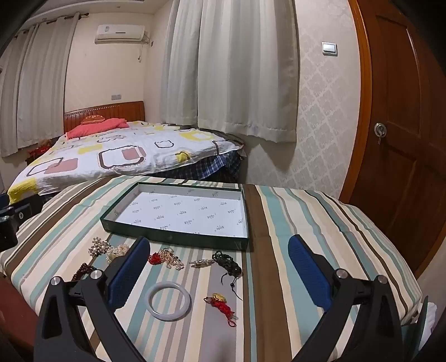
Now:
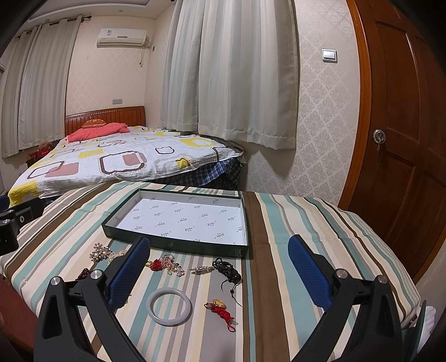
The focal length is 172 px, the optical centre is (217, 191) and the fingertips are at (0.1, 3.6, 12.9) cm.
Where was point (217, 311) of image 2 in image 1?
[217, 305]
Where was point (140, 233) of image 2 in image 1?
[139, 227]
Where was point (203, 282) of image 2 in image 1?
[203, 275]
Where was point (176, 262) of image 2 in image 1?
[175, 255]
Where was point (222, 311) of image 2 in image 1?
[222, 305]
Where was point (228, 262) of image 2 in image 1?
[228, 255]
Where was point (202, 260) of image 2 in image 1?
[202, 253]
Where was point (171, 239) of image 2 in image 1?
[170, 232]
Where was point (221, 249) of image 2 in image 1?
[221, 242]
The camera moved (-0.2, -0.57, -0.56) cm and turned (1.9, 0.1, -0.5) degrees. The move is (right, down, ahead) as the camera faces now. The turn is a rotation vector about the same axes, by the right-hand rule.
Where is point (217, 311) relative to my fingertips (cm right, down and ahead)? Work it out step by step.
In image 1: (217, 305)
Lens distortion: too large to triangulate
Depth ≈ 21.3 cm
Right of the camera ≈ 0.0 cm
Down from the camera ≈ 18.2 cm
From the fingertips = (right, down, depth) - fingertips = (0.0, 18.2, 21.3) - (0.1, 3.6, 12.9) = (-0.1, 14.6, 8.4) cm
Would the fingertips close on that exact spot? no
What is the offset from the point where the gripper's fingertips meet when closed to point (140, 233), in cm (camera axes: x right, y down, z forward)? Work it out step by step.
In image 1: (139, 227)
Lens distortion: small
Corrected for the turn = (139, 227) rotated by (-1.9, -0.1, 0.5) degrees = (138, 232)
Disparity in x = 138 - 140 = -2 px, too small to triangulate
Depth ≈ 31.9 cm
Right of the camera ≈ -16.0 cm
Down from the camera ≈ 8.7 cm
From the fingertips = (right, down, depth) - fingertips = (-16.0, 8.7, 31.9) - (0.1, 3.6, 12.9) = (-16.1, 5.1, 19.0) cm
Would the fingertips close on that exact spot? no
